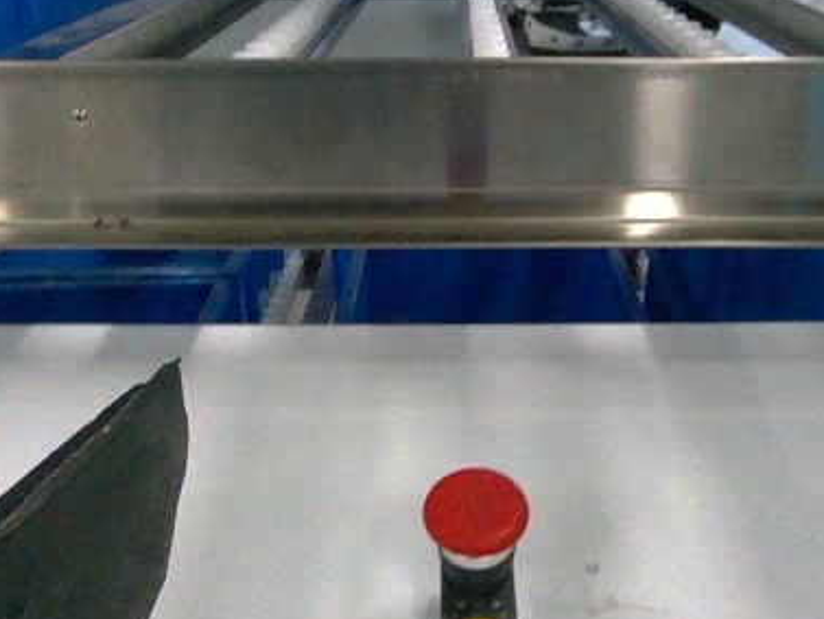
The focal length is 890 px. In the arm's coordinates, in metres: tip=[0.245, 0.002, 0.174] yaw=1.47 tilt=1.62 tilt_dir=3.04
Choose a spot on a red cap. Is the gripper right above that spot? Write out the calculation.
Red cap: at (475, 508)
Where the gripper would land: below the image
Gap right in the image ~ -0.002 m
Gap up in the image ~ 0.155 m
Image right, in the arm's axes = (cos(yaw), sin(yaw)) = (cos(1.47), sin(1.47)) = (0.101, 0.995)
Image up, in the arm's axes = (-sin(yaw), cos(yaw)) = (-0.995, 0.101)
Move = gap right * image right + gap up * image up = -0.002 * (0.101, 0.995) + 0.155 * (-0.995, 0.101) = (-0.154, 0.014) m
Goal = tip + move = (0.245, 0.002) + (-0.154, 0.014) = (0.091, 0.016) m
Distance to move = sqrt((-0.154)**2 + 0.014**2) = 0.155 m
Lined up (within 0.02 m)? 0.155 >= 0.02, so no
